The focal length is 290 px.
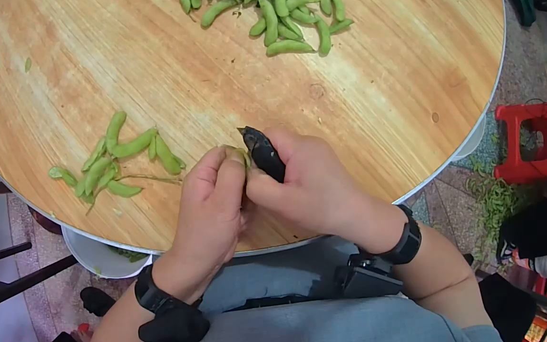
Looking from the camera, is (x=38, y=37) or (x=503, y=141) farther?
(x=503, y=141)

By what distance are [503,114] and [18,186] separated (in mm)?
1780

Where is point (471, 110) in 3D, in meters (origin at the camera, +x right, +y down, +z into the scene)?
(0.287, -0.077, 0.342)

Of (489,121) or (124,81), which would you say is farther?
(489,121)

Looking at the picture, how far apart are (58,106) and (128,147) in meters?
0.123

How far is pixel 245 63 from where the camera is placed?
0.309m

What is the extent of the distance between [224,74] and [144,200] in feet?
0.549

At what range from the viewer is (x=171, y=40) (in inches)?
11.77

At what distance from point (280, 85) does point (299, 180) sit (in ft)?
0.448

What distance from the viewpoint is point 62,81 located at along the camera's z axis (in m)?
0.286

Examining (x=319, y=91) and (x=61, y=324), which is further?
(x=61, y=324)

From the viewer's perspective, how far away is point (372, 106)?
0.324 metres

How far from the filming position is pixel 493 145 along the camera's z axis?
1.167 metres

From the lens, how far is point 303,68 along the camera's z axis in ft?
1.036

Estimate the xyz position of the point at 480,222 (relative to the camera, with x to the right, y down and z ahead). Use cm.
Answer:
(103.1, 28.1, 116.4)

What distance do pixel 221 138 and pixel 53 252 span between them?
49.26 inches

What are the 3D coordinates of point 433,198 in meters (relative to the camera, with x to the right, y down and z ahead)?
(0.710, 0.135, 1.155)

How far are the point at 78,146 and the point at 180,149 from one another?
0.132m

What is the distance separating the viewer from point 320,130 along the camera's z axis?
12.54 inches

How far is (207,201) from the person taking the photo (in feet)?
0.761

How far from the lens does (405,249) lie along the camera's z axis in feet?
0.792
